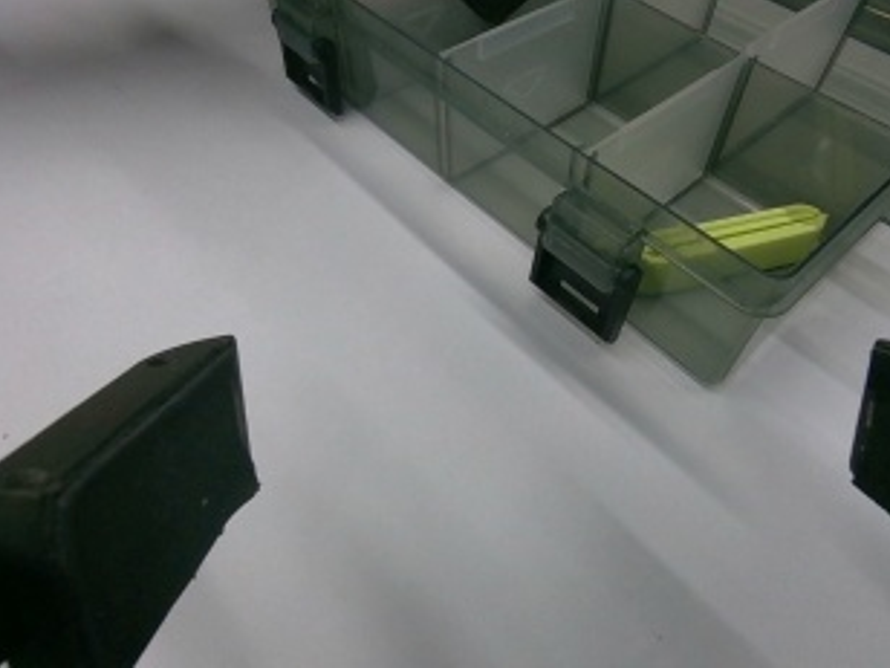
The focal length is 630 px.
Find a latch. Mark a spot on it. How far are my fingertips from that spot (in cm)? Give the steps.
Where the fingertips would meet: pixel (545, 356), depth ≈ 11.2 cm
Latch: pixel (588, 247), depth ≈ 13.7 cm
Forward = object depth − fingertip depth = 13.7 − 11.2 = 2.5 cm
Right of the fingertips ≈ 1.1 cm
Down from the fingertips ≈ -2.2 cm
Straight-line distance = √(forward² + right² + down²) = √(2.5² + 1.1² + (-2.2)²) = 3.5 cm
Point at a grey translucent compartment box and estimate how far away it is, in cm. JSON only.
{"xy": [674, 102], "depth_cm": 15.0}
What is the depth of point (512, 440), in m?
0.141
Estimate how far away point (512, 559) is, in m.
0.126
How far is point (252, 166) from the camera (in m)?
0.192
